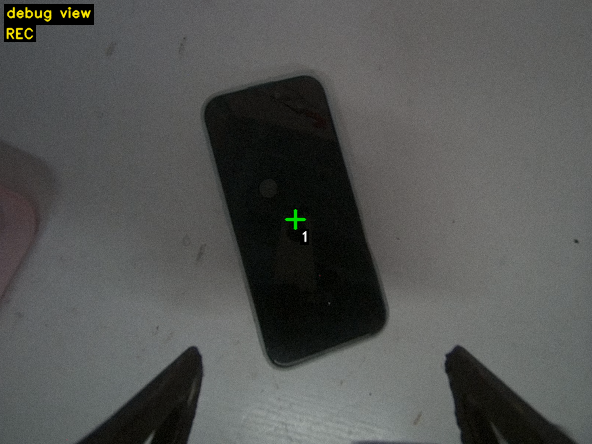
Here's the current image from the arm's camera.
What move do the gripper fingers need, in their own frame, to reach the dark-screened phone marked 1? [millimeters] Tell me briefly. Move 15mm left, 24mm up and 62mm forward.
